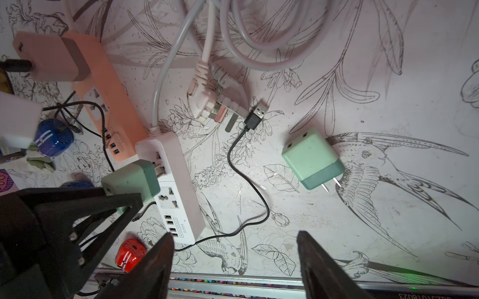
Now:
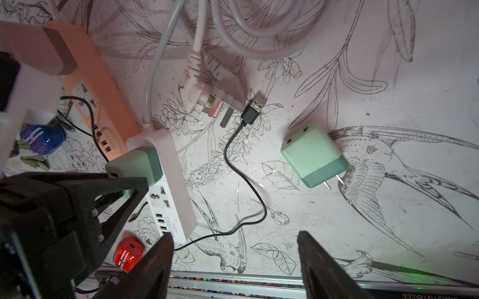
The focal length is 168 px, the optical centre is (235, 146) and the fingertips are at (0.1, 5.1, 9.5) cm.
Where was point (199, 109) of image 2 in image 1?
[205, 115]
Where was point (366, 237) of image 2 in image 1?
[362, 238]
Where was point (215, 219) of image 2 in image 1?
[218, 221]
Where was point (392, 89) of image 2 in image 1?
[384, 99]
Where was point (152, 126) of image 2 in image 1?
[159, 130]
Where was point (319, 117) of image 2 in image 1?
[318, 123]
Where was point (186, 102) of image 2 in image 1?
[194, 108]
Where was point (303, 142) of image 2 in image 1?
[303, 146]
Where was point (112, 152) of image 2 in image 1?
[120, 155]
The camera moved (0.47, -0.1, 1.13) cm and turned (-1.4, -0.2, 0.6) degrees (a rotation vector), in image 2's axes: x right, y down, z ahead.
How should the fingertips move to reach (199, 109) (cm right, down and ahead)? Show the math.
Match in image 1: (205, 115)
Lens distortion: small
Without the rotation = (205, 115) rotated by (1.4, 0.2, -0.6) degrees = (205, 111)
Parallax in x = 205 − 199 = 6 px, too small to triangulate
Depth by eye ≈ 16.6 cm
Right of the camera ≈ -3.5 cm
Down from the camera ≈ -3.4 cm
From the fingertips = (right, down, depth) − fingertips = (-3.5, -3.4, 16.6) − (0.1, 5.1, 9.5) = (-3.6, -8.5, 7.1) cm
Would closing now pinch that exact spot? no
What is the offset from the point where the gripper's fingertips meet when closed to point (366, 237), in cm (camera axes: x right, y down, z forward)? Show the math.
Match in image 1: (362, 238)
Lens distortion: small
Without the rotation = (362, 238) rotated by (1.4, 0.2, -0.6) degrees = (362, 232)
Parallax in y = 232 − 237 = -5 px, too small to triangulate
Depth by eye ≈ 18.8 cm
Right of the camera ≈ 14.7 cm
Down from the camera ≈ 9.5 cm
From the fingertips = (right, down, depth) − fingertips = (14.7, 9.5, 18.8) − (0.1, 5.1, 9.5) = (14.6, 4.4, 9.3) cm
Would closing now pinch that exact spot? no
